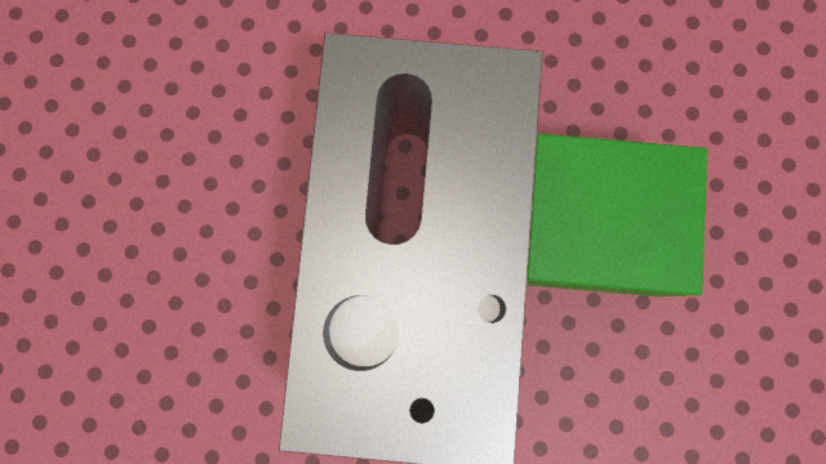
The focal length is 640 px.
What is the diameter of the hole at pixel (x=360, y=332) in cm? 2.5 cm
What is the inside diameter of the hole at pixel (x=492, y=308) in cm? 0.9 cm
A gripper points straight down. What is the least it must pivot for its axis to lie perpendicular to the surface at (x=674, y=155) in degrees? 0 deg
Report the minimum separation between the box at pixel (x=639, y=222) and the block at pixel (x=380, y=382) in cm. 0.5 cm
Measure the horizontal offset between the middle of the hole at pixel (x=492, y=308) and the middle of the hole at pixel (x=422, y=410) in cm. 4.0 cm
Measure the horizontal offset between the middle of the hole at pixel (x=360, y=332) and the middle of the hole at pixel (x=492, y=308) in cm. 4.3 cm
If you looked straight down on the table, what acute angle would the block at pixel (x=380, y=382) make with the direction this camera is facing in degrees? 7 deg
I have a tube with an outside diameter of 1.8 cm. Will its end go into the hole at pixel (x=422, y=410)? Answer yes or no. no
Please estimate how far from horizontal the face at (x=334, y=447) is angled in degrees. 1 deg
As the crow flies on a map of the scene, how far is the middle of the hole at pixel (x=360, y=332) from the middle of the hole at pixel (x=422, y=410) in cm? 3.2 cm
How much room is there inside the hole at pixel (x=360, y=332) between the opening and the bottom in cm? 1.7 cm
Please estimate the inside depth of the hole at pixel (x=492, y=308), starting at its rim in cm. 1.7 cm
